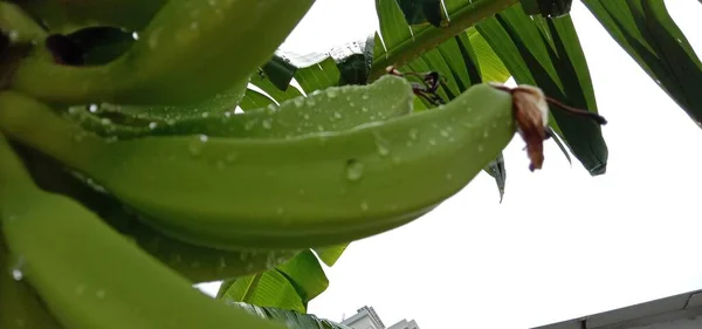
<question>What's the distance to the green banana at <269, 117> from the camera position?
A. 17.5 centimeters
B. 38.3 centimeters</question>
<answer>B.</answer>
